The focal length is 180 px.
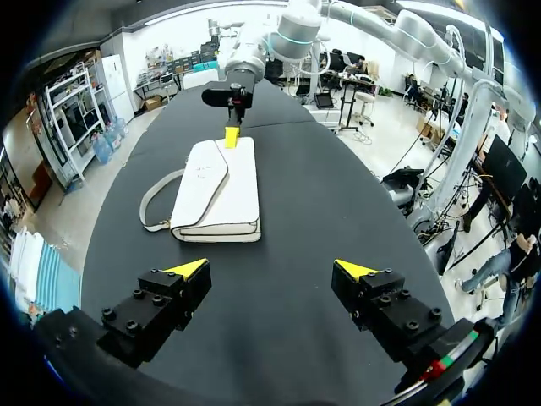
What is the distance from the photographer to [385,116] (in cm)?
280.8

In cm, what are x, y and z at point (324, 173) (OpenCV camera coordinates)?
(11.7, -6.0, 37.6)

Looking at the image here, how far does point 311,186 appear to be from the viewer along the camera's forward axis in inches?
13.76

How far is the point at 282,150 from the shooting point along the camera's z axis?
43.9 cm

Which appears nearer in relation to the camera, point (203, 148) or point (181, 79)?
point (203, 148)

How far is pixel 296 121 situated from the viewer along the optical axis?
563 millimetres

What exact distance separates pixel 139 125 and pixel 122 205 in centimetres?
393.5

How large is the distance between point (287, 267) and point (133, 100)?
5484mm

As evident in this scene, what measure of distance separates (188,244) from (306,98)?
88.55 inches

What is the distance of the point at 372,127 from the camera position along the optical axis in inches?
92.30

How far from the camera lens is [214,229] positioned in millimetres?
233

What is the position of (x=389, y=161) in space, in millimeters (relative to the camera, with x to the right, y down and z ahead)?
(1402, -464, 1740)

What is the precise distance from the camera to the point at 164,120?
670 mm

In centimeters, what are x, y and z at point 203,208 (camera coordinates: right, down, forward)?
(-9.4, 1.0, 23.9)

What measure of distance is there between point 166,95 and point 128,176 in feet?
16.481

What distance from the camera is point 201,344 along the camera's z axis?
164mm

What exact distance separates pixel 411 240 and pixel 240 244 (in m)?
0.312

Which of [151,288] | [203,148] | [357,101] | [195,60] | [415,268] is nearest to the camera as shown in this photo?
[151,288]

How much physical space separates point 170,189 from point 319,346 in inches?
15.91

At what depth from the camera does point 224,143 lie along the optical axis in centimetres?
33.5

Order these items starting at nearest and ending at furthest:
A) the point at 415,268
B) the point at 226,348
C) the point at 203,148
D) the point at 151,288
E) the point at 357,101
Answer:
the point at 151,288
the point at 226,348
the point at 415,268
the point at 203,148
the point at 357,101

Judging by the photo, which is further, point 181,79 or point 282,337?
point 181,79
